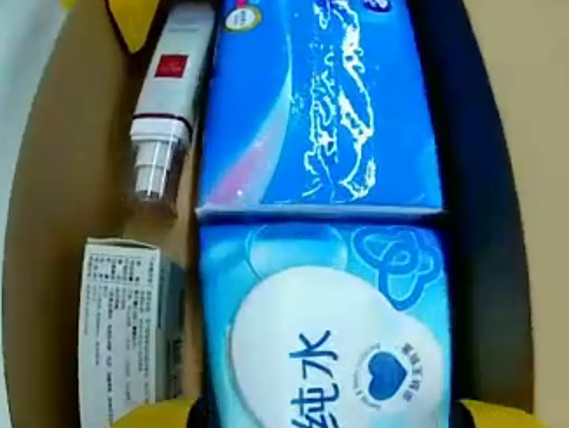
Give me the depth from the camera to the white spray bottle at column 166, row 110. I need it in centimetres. 16.3 cm.
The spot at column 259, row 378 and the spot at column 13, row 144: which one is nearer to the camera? The spot at column 259, row 378.
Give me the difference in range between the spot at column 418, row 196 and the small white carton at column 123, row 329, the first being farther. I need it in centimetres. 3.0 cm.
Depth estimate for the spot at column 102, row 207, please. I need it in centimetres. 15.3 cm.
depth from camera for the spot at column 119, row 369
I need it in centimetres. 9.9 cm.
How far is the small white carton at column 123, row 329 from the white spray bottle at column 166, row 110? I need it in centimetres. 10.3 cm.
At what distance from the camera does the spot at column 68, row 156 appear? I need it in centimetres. 12.3 cm.
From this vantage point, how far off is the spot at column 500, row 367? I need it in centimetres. 9.9 cm.
